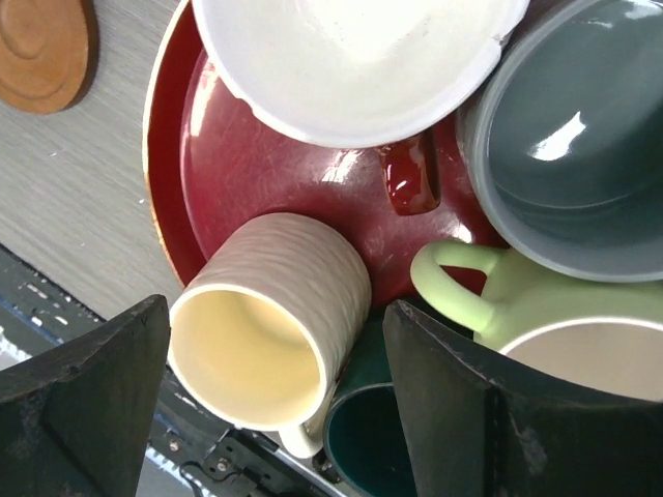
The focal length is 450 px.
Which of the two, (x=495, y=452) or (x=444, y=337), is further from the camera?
(x=444, y=337)

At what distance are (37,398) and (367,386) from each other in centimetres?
15.8

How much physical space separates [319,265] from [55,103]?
21.0cm

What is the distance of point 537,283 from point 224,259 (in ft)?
0.465

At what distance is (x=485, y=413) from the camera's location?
0.261 ft

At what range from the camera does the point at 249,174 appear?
0.273 meters

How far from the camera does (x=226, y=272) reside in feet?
0.698

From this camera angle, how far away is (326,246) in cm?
25.1

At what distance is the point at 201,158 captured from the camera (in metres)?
0.276

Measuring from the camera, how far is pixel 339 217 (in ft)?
0.887

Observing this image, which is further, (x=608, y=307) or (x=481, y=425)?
(x=608, y=307)

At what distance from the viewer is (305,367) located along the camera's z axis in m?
0.266

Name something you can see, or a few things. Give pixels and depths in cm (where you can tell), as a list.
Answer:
- cream cup (270,321)
- red tray (265,154): 26.5 cm

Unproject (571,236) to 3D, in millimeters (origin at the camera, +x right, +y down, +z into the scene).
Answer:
(96, -5, 190)

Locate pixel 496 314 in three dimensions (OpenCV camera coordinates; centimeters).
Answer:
(6.3, 2.6, 18.1)

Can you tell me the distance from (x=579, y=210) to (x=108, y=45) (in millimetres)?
281

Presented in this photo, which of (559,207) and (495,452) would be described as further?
(559,207)

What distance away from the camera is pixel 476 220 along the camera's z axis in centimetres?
25.1
